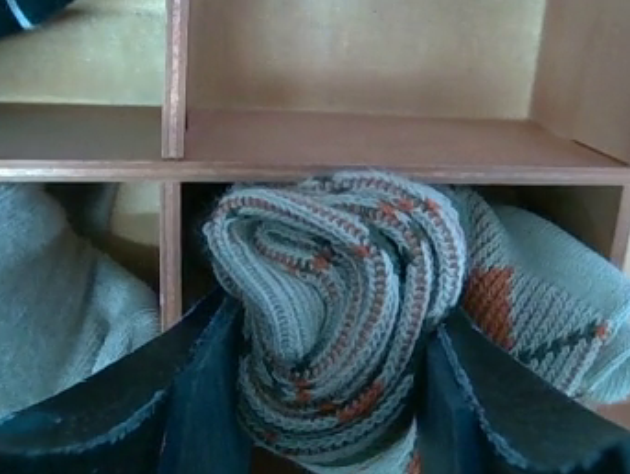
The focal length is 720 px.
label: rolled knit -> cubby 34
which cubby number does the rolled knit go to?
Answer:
Cubby 34
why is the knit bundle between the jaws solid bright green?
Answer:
It isn't, it's pale grey with orange-red and dark patterning.
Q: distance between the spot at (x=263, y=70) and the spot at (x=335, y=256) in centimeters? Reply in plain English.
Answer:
The distance is about 5.4 centimetres.
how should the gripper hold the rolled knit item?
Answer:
Squeeze it gently from both sides and lift slowly so the roll doesn't unravel or snag.
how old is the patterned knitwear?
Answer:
Can't tell from a photo.
